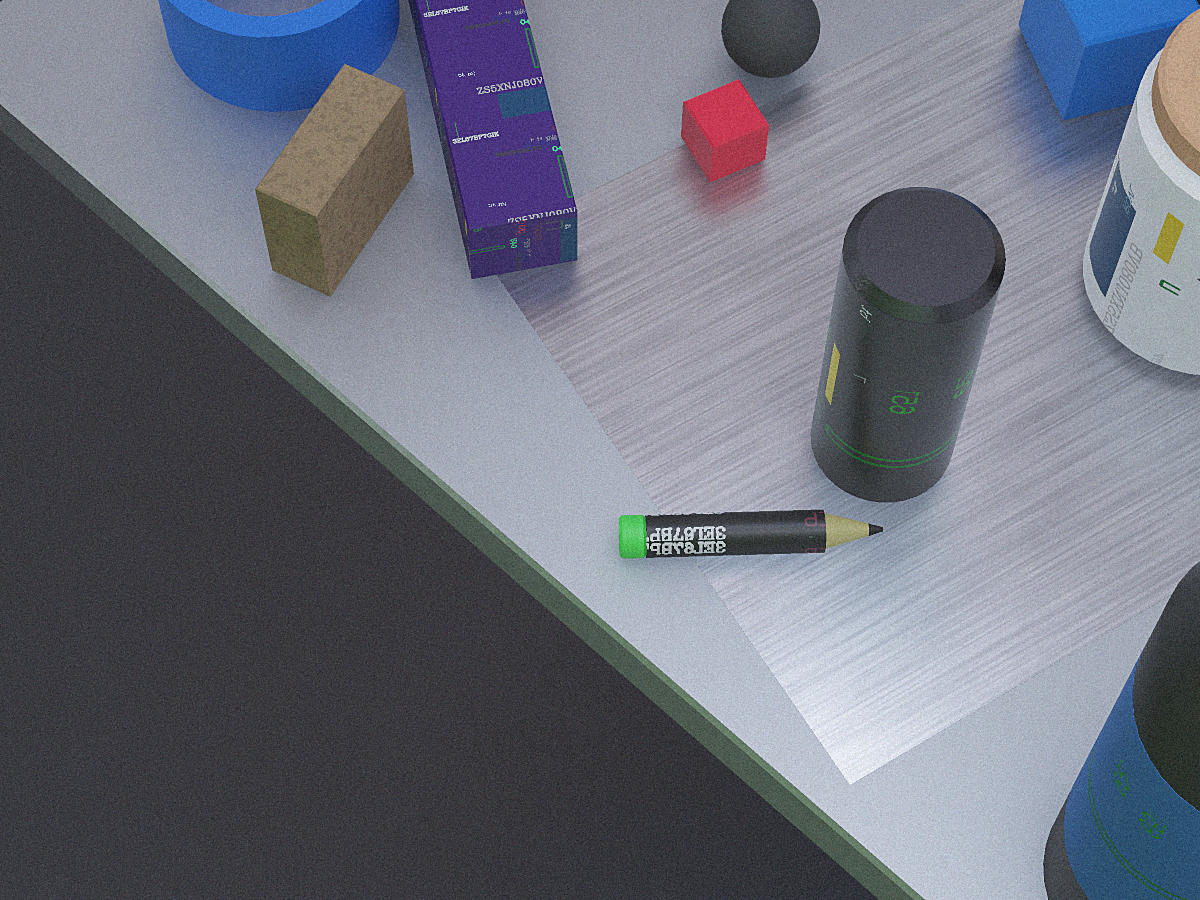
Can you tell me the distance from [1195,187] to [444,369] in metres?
0.284

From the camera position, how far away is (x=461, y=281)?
922 mm

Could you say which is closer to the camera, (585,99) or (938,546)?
(938,546)

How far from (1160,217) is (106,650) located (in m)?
1.164

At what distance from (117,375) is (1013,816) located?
1.251 metres

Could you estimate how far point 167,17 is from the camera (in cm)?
94.3

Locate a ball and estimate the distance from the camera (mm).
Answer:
(770, 35), 938 mm

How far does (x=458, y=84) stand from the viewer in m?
0.923

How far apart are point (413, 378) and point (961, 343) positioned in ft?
0.740

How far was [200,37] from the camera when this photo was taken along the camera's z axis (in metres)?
0.930

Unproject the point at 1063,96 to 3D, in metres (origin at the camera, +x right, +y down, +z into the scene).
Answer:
(0.186, -0.142, 0.952)

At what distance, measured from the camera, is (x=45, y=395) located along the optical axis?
1.925 m

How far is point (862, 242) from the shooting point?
77.1 centimetres

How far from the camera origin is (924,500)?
877 mm

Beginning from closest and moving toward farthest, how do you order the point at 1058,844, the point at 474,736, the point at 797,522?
the point at 1058,844
the point at 797,522
the point at 474,736

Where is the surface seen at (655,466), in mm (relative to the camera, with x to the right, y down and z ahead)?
(21, 6, 884)

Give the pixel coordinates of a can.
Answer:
[904,341]

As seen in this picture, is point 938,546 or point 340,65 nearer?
point 938,546

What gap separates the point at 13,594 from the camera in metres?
1.840
